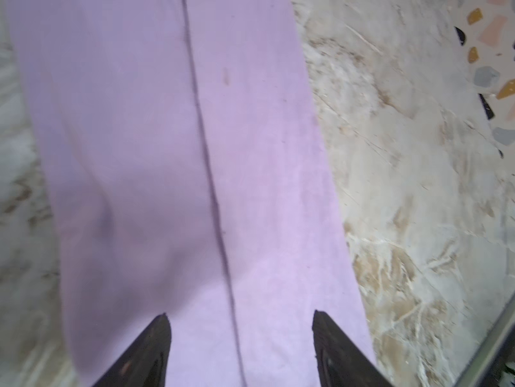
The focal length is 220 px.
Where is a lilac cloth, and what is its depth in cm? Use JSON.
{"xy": [103, 57], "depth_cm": 15.4}
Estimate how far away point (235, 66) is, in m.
0.196
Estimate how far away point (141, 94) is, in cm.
16.1
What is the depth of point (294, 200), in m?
0.201
